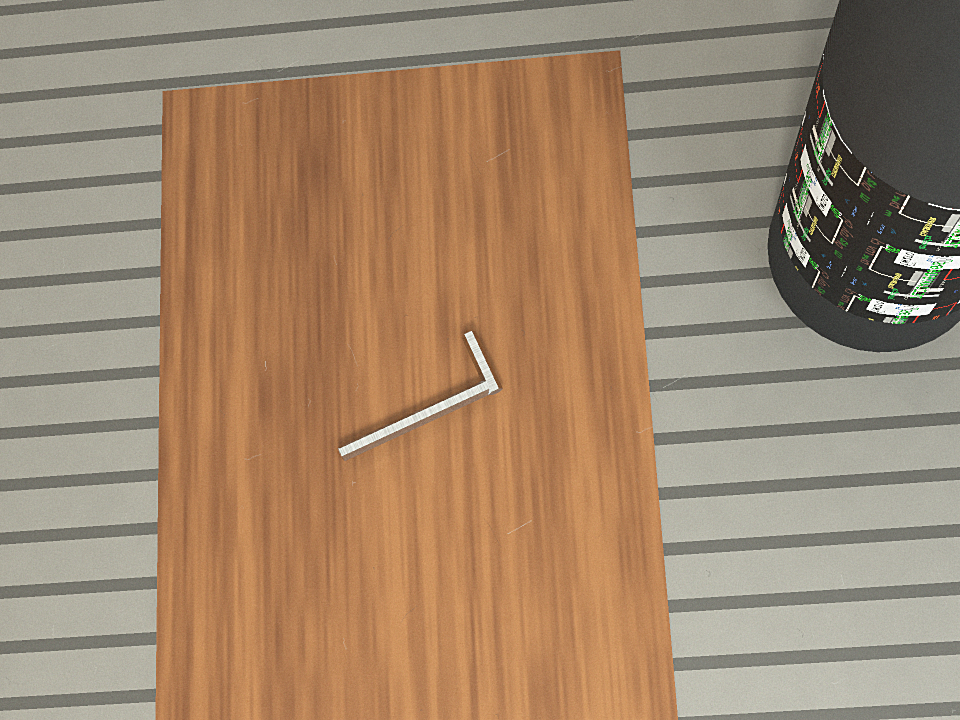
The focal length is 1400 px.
Relative to the camera, is point <907, 318> nearer than point <425, 56>?

Yes

Could you estimate how far the hex key near <436, 408> is from the camera? Measure in millimetres. Tell me briefly.

564 mm.

Please tell me whether point <115, 70> or point <780, 206> is farther from the camera. Answer in a sentence.

It's point <115, 70>.

Are the camera and point <286, 321> separated by more than 450 mm?

Yes

Point <785, 660> is how far from the camera? Measure in millimetres. Tell me briefly.

Somewhere near 532 mm.

So how far away from us is point <129, 657> in this picture? Measure in millimetres. Tell me briefly.

About 555 mm.

